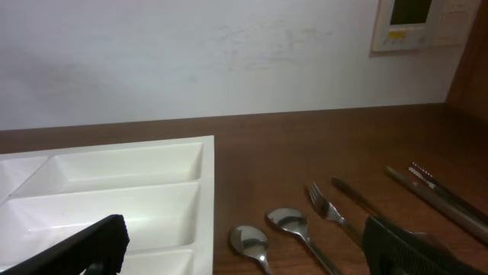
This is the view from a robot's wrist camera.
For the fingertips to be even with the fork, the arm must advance 189 mm.
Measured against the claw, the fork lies right.
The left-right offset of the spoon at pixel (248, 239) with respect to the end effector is 7 mm to the right.
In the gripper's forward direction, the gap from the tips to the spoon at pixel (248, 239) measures 145 mm.
